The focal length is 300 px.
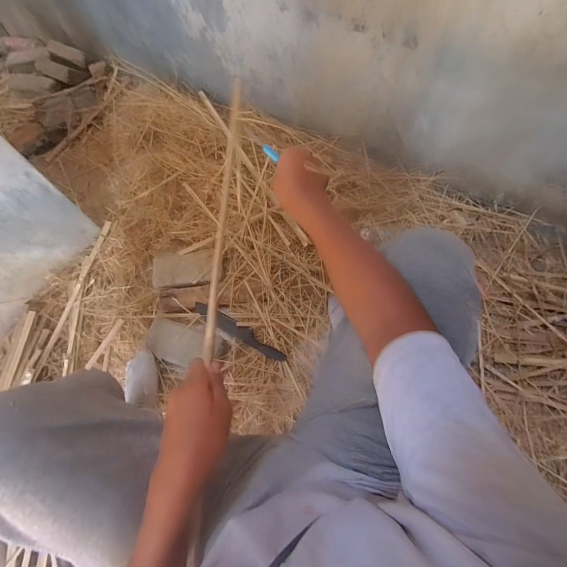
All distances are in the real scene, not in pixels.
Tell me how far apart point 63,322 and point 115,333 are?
0.545ft

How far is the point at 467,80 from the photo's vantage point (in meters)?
0.723

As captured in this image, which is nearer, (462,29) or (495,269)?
(462,29)

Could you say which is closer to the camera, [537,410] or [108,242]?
[537,410]

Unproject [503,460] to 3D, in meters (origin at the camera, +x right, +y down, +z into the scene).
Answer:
(0.139, 0.111, 0.187)

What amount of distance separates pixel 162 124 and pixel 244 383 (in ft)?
3.175

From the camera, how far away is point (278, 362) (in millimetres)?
777

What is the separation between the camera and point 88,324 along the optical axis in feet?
2.825

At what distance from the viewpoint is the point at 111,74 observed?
130.0 centimetres

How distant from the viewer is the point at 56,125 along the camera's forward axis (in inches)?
48.44

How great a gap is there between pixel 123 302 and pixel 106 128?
832 mm

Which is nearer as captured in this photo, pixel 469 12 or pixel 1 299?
pixel 469 12

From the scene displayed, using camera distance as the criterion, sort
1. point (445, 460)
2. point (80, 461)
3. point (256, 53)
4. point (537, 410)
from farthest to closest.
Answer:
point (256, 53) > point (537, 410) > point (80, 461) > point (445, 460)

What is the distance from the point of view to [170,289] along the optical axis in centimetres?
87.1

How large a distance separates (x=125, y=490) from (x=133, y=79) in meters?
1.555

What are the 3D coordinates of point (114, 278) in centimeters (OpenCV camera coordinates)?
(-51.6, -1.7, 90.5)

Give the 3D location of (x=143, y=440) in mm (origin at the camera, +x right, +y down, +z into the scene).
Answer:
(-186, 208, 394)

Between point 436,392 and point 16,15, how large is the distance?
226.9cm

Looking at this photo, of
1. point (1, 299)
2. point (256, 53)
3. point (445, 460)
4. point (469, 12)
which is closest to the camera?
point (445, 460)

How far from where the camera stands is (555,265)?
2.725ft

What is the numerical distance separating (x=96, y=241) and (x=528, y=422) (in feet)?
4.165

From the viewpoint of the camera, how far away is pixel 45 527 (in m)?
0.322

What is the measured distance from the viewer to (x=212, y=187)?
990 mm
